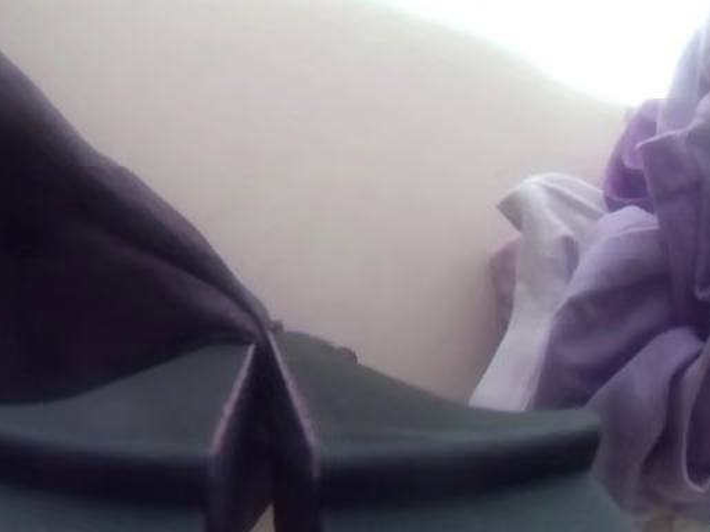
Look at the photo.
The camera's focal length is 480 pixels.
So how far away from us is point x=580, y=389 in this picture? 158 mm
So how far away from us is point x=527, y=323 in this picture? 220 mm
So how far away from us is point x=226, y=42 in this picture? 339 mm
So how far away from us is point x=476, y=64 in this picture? 347 mm
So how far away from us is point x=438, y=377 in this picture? 261 mm
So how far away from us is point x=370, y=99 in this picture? 325 mm
